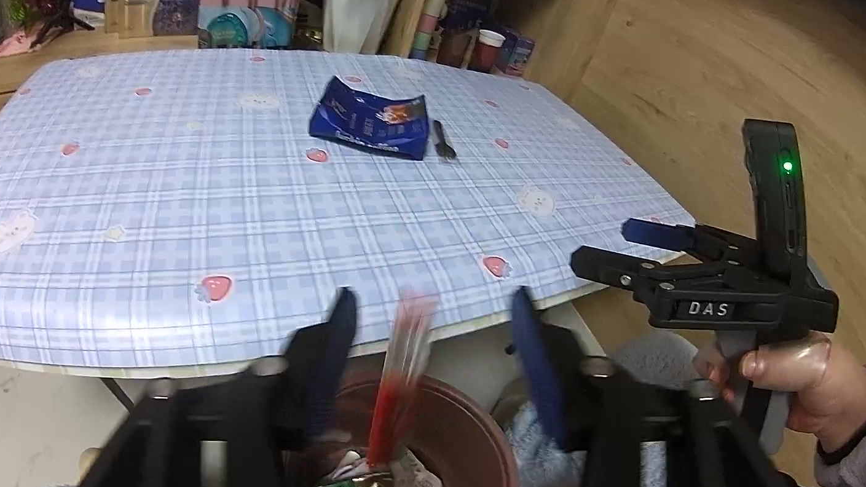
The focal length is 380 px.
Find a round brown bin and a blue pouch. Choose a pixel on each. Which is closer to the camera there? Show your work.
Round brown bin: at (456, 438), depth: about 42.2 cm
Blue pouch: at (350, 116), depth: about 47.4 cm
Compare the depths: 42.2 < 47.4
Closer: round brown bin
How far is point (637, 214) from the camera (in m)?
0.553
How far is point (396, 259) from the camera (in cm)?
33.7
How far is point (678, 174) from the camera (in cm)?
74.6
